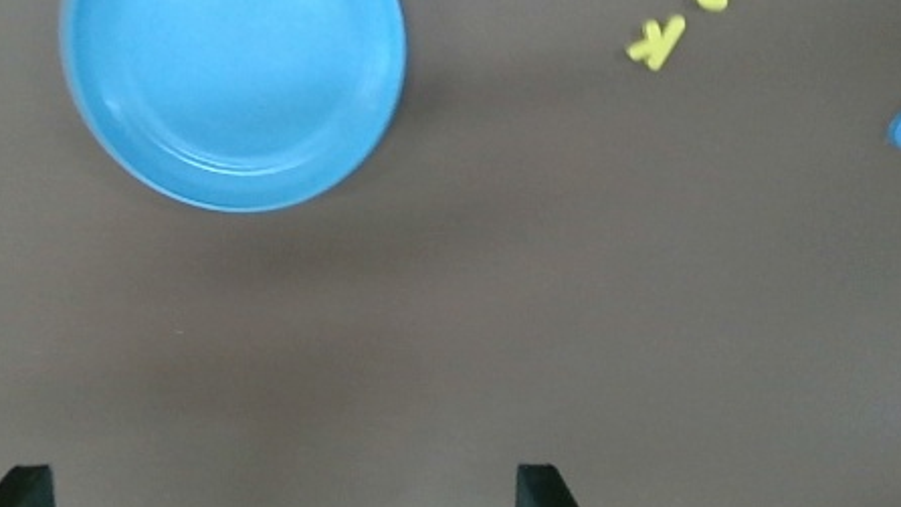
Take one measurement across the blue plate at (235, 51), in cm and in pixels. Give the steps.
True size ≈ 19.7 cm
Edge pixels: (61, 40), (405, 40)
Size in pixels = 405 − 61 = 344 px
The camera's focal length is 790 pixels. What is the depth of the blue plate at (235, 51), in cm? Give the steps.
Depth = focal length × true size / size in pixels = 790 × 19.7 / 344 = 45.2 cm
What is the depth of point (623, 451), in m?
0.567
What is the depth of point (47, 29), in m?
0.474
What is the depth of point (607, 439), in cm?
56.4
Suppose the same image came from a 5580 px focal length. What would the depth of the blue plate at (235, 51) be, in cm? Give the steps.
Depth = focal length × true size / size in pixels = 5580 × 19.7 / 344 = 319.6 cm
